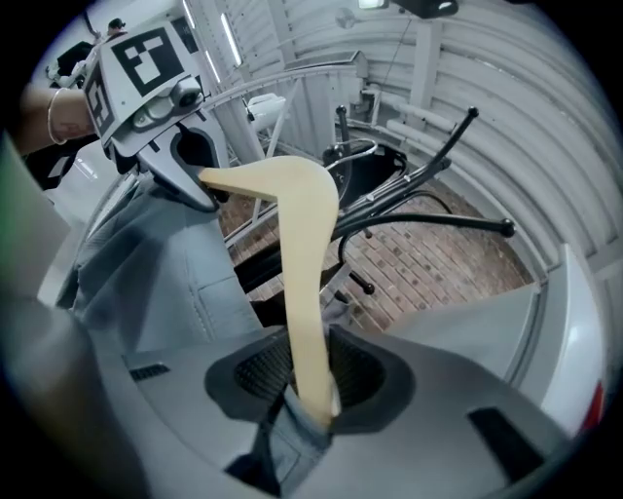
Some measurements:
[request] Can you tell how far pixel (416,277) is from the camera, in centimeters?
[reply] 61.9 centimetres
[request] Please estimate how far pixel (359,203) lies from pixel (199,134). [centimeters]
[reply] 23.3 centimetres
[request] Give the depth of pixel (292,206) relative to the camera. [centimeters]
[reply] 11.1 centimetres
